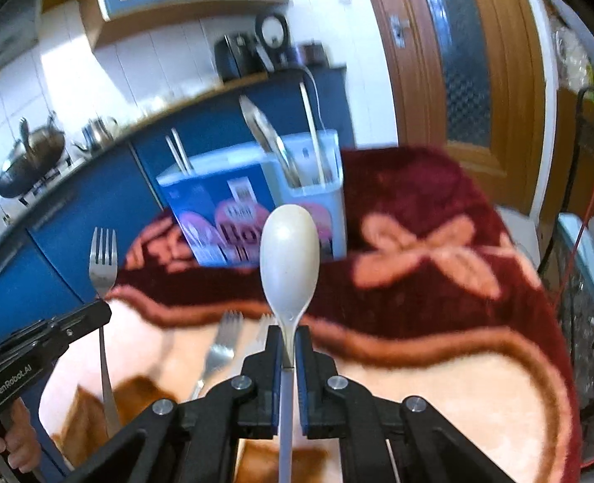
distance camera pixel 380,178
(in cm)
36.9
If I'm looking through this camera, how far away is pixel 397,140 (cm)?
137.8
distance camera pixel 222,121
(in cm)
80.1
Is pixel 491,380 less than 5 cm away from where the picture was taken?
No
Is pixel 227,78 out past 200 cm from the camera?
No
